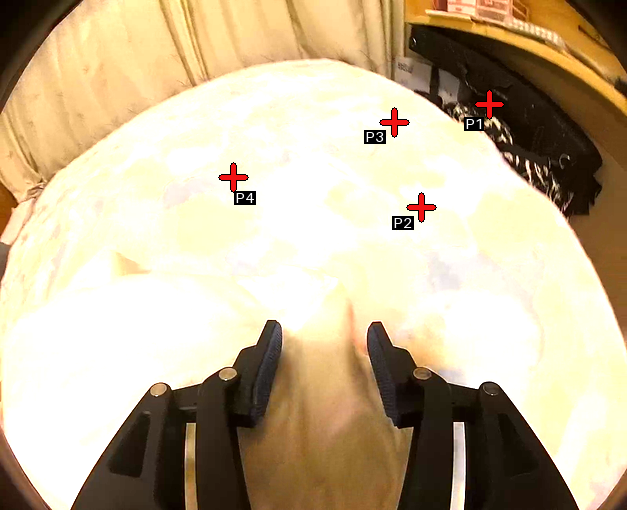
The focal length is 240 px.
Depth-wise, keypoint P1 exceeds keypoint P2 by 27.5cm.
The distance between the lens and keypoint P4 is 30.7cm.
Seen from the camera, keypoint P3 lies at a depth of 35.2cm.
